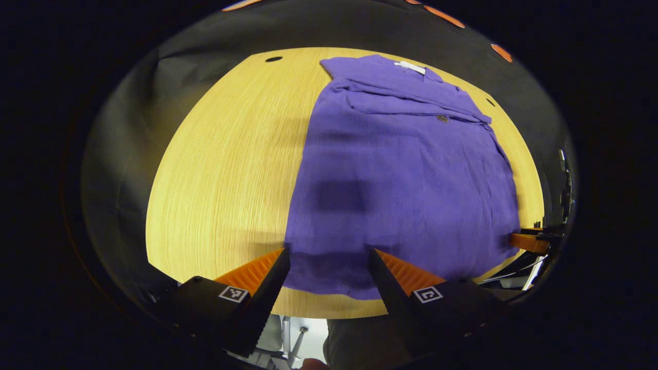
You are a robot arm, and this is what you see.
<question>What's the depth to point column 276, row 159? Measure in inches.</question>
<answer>8.4 in.</answer>
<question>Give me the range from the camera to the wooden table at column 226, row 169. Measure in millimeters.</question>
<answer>206 mm.</answer>
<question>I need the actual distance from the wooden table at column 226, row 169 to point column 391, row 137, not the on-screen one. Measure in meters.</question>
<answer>0.245 m.</answer>
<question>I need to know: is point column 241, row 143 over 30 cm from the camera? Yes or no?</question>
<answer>No.</answer>
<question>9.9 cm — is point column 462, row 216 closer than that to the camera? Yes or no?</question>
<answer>No.</answer>
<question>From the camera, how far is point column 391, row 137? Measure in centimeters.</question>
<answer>21.2 cm.</answer>
